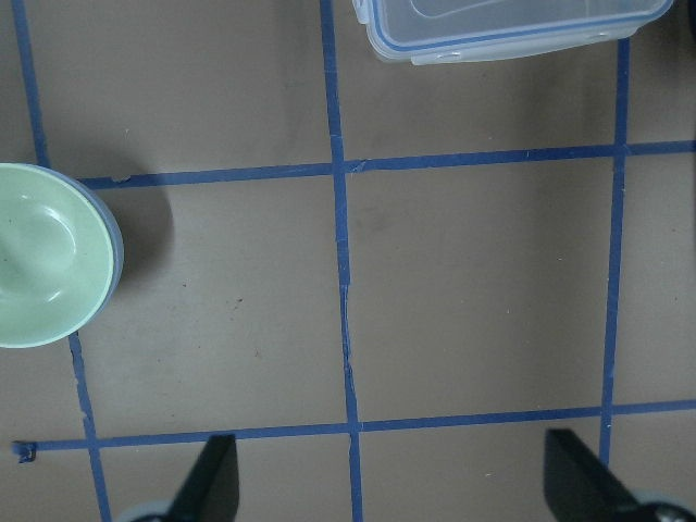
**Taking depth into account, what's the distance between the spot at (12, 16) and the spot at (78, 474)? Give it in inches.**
16.1 in.

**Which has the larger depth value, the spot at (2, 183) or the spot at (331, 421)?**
The spot at (331, 421).

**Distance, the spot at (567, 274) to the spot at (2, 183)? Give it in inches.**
18.4 in.

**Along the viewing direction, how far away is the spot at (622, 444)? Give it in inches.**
19.0 in.

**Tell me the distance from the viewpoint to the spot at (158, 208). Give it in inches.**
17.0 in.

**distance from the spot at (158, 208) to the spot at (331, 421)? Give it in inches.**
9.7 in.

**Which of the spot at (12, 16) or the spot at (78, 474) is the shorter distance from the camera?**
The spot at (12, 16).

